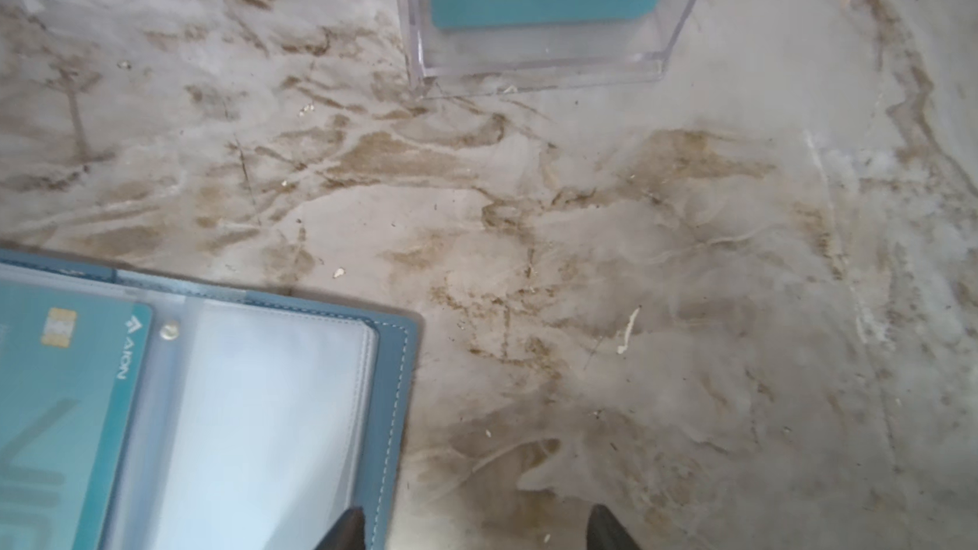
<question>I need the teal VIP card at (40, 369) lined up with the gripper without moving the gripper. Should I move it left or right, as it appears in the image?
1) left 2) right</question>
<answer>2)</answer>
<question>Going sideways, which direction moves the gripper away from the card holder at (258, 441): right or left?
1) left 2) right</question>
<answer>2)</answer>
